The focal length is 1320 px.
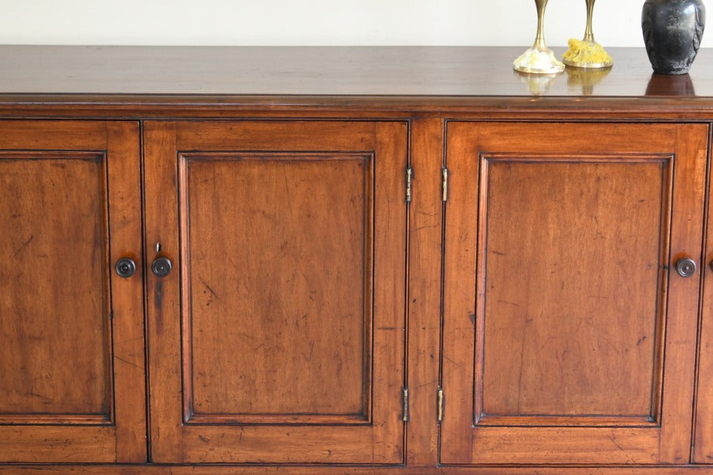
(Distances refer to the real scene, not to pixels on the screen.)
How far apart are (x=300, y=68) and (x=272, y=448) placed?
76 centimetres

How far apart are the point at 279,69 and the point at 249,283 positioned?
1.48 feet

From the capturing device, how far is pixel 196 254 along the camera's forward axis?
2.49 m

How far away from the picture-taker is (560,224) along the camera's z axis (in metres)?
2.44

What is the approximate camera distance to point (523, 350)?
251 centimetres

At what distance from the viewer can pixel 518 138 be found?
7.86 ft

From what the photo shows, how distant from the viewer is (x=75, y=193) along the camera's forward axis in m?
2.47

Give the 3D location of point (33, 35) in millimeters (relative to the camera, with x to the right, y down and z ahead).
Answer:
(-720, -451, 2962)

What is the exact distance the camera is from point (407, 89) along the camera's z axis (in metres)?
2.43

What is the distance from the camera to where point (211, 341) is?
2.54 m

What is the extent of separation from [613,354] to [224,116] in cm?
86

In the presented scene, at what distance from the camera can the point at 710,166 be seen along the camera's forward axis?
2399 millimetres

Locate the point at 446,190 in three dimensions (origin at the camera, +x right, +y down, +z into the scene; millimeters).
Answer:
(166, -86, 2433)

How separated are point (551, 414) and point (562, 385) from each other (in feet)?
0.21

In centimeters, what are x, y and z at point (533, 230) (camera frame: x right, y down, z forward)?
(33, -1, 245)

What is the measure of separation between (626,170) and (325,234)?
1.87 feet

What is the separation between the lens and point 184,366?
8.33ft

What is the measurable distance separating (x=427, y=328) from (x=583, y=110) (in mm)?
510
